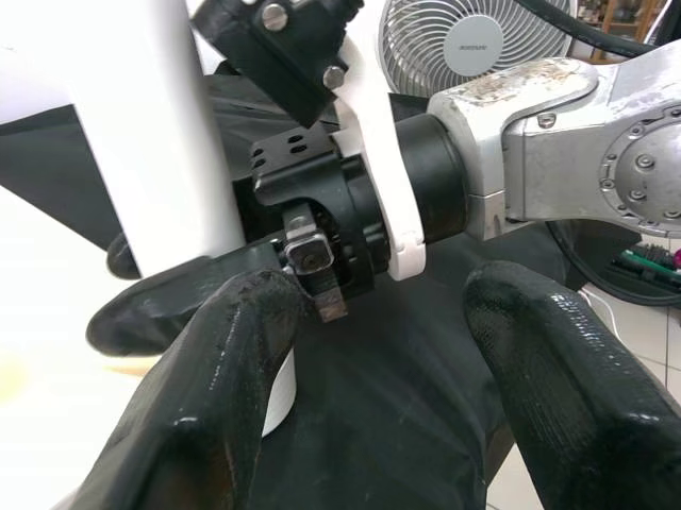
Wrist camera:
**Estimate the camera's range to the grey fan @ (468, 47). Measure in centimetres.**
56.5

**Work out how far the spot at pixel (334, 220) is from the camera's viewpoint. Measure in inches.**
5.3

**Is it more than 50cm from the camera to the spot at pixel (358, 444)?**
No

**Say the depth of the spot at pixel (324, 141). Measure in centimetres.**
13.6

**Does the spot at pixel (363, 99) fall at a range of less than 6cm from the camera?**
No

